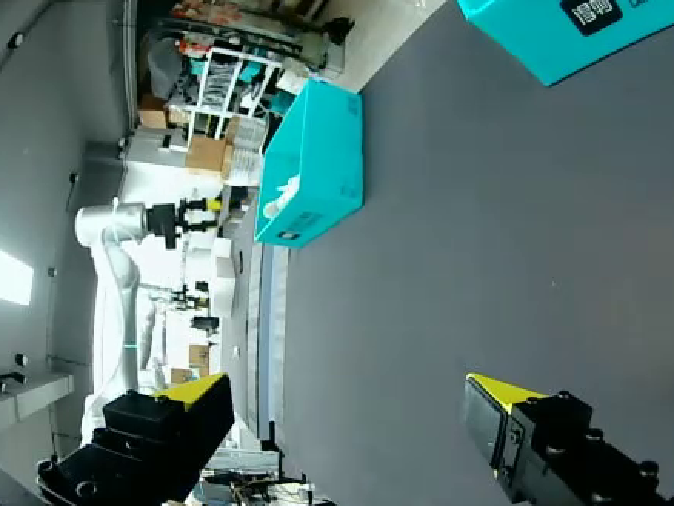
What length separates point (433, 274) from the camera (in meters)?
0.437

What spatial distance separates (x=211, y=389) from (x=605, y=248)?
1.040 feet

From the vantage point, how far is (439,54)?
470 mm

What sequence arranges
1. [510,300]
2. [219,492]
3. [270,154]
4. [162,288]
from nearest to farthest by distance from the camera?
[510,300] < [270,154] < [162,288] < [219,492]

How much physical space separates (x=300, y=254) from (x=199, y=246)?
3819 millimetres

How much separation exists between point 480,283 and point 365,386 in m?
0.305

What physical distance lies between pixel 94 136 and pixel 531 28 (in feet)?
18.978

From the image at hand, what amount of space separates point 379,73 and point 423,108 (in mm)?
238

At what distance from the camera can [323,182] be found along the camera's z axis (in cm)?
61.1

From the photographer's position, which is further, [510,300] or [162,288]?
[162,288]

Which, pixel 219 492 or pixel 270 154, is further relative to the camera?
pixel 219 492

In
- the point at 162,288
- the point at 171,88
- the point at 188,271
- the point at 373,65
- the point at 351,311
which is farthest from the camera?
the point at 188,271

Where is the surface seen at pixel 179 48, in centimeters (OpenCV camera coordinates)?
(-166.0, -213.9, 258.7)

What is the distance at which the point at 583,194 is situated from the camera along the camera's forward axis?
0.245 m

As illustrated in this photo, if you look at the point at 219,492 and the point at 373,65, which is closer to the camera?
the point at 219,492

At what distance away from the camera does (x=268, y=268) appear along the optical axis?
4.648ft

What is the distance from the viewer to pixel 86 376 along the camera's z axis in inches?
135.94

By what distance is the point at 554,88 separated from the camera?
0.273m

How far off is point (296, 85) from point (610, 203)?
3.670 metres

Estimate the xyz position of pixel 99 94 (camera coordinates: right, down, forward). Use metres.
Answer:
(-3.266, -2.184, 3.137)

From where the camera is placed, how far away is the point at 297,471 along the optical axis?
68.95 inches

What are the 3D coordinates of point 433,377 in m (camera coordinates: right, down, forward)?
(0.130, 0.169, 0.403)

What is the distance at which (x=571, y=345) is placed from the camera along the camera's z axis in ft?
0.783
